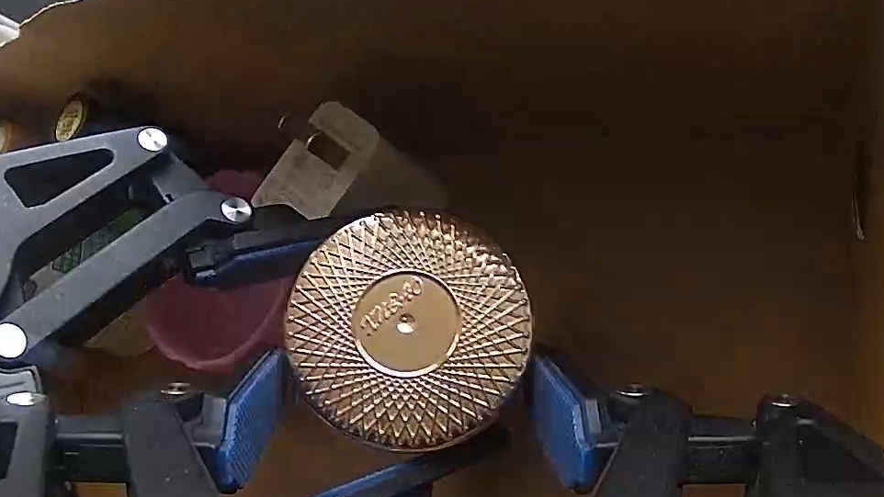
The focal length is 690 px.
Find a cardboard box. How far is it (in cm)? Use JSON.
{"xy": [678, 71], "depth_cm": 15.9}
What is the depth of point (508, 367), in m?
0.133
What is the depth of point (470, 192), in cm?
22.0
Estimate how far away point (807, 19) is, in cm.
12.6
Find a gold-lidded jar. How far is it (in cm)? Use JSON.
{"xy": [408, 323], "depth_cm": 13.5}
